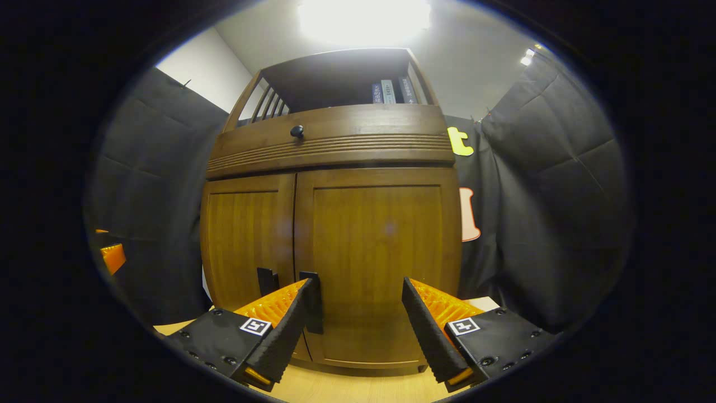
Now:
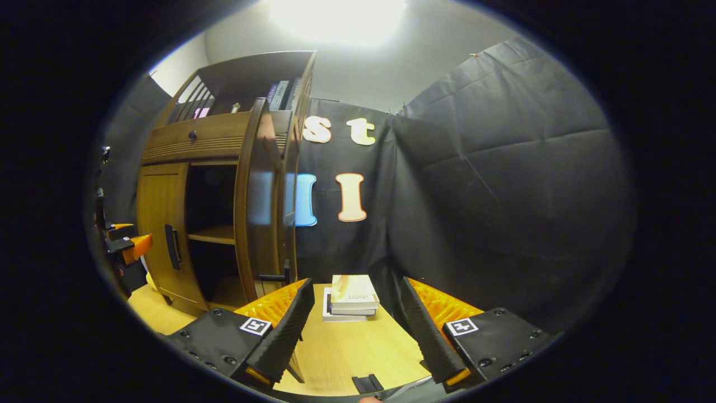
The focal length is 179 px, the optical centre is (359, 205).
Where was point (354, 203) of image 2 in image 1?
[468, 220]
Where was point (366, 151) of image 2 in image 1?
[468, 162]
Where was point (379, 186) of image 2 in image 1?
[485, 199]
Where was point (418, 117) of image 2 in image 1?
[513, 120]
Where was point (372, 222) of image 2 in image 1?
[480, 240]
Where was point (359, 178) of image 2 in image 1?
[468, 192]
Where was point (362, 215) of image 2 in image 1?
[477, 233]
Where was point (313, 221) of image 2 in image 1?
hidden
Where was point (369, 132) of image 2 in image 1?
[464, 141]
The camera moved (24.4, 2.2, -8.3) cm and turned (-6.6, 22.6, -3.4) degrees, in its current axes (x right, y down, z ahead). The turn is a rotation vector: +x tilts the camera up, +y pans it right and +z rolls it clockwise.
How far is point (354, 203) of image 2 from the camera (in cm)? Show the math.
In image 1: (468, 220)
Lens distortion: too large to triangulate
Depth ≈ 110.5 cm
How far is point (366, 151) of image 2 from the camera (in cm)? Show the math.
In image 1: (468, 162)
Lens distortion: too large to triangulate
Depth ≈ 116.8 cm
